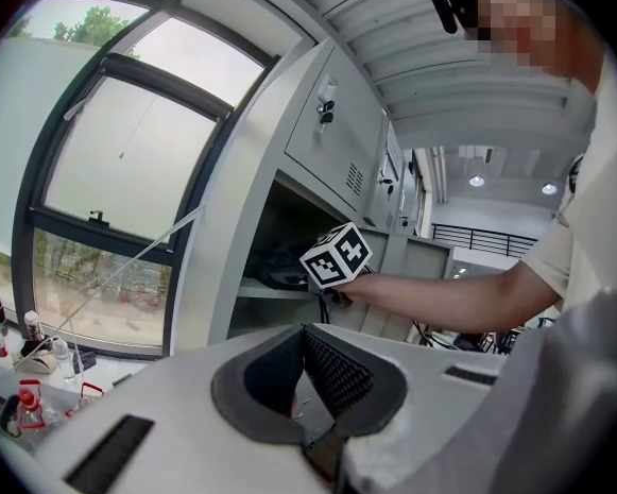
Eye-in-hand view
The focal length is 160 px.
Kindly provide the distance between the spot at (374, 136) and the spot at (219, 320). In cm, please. 61.5 cm.
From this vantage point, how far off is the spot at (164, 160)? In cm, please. 55.3 cm.
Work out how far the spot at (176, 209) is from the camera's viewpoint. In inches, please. 25.4 in.
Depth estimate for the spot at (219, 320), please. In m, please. 0.203 m.
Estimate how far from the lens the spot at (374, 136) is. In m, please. 0.433 m.
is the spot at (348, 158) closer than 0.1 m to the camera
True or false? False.
